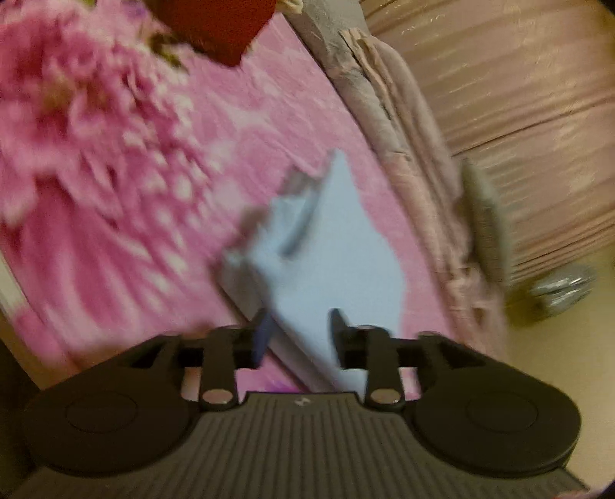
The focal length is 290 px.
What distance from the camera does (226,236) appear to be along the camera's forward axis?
212mm

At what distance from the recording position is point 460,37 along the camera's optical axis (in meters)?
1.158

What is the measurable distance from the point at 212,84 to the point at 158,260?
202 millimetres

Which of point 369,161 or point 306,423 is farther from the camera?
point 369,161

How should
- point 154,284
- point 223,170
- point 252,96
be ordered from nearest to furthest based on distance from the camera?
point 154,284
point 223,170
point 252,96

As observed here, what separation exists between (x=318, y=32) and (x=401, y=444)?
0.773 m

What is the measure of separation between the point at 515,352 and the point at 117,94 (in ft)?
8.386

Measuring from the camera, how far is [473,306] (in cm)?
81.4

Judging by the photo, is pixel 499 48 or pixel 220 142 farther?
pixel 499 48

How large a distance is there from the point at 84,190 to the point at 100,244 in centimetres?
3.4

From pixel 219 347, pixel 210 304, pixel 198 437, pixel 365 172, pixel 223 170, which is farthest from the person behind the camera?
pixel 365 172

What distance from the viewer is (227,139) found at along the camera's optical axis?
0.248 m

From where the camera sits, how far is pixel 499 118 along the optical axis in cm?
133.5

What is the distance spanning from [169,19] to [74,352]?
317 mm

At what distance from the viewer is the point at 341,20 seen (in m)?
0.562

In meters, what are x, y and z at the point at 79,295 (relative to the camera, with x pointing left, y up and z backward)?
(0.112, -0.026, -0.111)

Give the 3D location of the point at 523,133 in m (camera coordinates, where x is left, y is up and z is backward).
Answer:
(-1.417, 0.705, -1.294)

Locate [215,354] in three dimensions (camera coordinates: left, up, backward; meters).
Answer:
(0.026, -0.033, -0.079)

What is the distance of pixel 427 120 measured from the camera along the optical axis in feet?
2.191

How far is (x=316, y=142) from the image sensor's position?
1.382 ft

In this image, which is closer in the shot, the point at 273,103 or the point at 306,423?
the point at 306,423

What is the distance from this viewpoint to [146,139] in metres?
0.173

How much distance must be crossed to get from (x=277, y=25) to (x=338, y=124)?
0.284 meters
